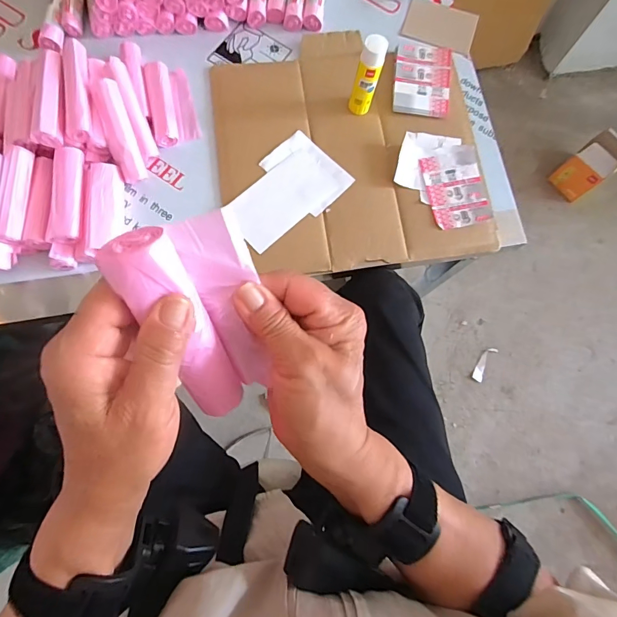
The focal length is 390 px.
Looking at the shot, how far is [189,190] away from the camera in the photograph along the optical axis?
0.54 meters

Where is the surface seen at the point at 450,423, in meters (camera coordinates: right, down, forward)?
(0.325, 0.263, 0.904)

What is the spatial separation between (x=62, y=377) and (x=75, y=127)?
1.426 feet

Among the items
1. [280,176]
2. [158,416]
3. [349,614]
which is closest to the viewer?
[158,416]

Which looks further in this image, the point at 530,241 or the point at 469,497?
the point at 530,241

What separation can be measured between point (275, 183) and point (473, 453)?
74.2 centimetres

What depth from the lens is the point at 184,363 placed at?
8.14 inches

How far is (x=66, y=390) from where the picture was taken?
16.9cm

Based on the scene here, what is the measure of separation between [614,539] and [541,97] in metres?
1.14

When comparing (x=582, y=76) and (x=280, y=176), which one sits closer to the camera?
(x=280, y=176)

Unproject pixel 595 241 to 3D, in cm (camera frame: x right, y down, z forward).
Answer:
(74.5, -17.3, 102.2)

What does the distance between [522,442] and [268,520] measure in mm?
778

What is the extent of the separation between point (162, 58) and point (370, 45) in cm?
30.4

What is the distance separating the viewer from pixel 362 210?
1.753 feet

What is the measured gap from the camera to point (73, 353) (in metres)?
0.17

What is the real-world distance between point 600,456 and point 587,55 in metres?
1.08

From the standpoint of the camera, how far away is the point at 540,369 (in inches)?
37.20

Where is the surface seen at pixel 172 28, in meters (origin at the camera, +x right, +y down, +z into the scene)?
(-0.199, -0.410, 0.577)

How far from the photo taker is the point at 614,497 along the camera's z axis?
34.00 inches

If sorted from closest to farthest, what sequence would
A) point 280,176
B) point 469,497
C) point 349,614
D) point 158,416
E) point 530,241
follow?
point 158,416 → point 349,614 → point 280,176 → point 469,497 → point 530,241

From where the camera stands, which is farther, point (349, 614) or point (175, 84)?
point (175, 84)

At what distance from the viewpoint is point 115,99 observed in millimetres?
494

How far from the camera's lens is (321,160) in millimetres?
546
